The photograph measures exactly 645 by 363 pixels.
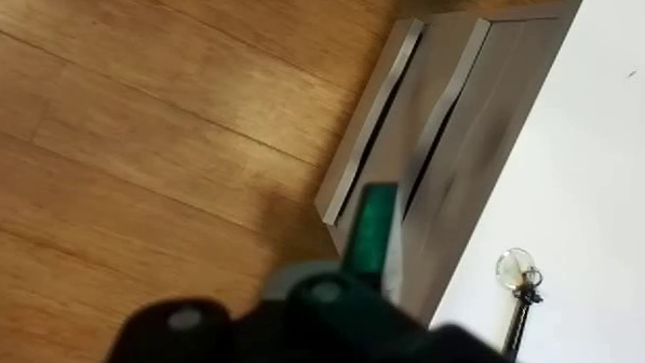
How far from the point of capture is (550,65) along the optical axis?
59.8cm

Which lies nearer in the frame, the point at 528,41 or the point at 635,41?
the point at 635,41

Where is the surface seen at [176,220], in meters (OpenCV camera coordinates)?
(-0.234, 0.063, 1.378)

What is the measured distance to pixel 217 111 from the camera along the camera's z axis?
53.36 inches

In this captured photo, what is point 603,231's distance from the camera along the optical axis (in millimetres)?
612

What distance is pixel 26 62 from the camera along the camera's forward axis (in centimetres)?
132.0

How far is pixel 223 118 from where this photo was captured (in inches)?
53.44

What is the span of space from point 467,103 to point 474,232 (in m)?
0.27

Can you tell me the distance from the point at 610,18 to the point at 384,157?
558 millimetres

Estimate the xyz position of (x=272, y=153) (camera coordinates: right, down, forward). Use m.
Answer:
(-0.080, -0.048, 1.376)

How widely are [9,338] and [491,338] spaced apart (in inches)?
39.18

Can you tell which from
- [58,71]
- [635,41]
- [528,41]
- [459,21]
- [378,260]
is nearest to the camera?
[378,260]

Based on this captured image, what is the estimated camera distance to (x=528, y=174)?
602 mm

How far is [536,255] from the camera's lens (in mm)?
611

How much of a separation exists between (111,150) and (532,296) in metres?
0.90

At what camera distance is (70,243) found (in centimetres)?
137.0

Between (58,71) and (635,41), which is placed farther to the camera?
(58,71)

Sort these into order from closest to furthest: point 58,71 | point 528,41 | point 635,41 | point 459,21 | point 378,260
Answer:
point 378,260 < point 635,41 < point 528,41 < point 459,21 < point 58,71

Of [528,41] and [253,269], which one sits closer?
[528,41]

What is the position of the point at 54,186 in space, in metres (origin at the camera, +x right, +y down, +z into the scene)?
(-0.416, 0.005, 1.354)

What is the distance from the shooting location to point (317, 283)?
121mm

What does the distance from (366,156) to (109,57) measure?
0.44 m

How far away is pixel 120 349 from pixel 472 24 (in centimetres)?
85.2
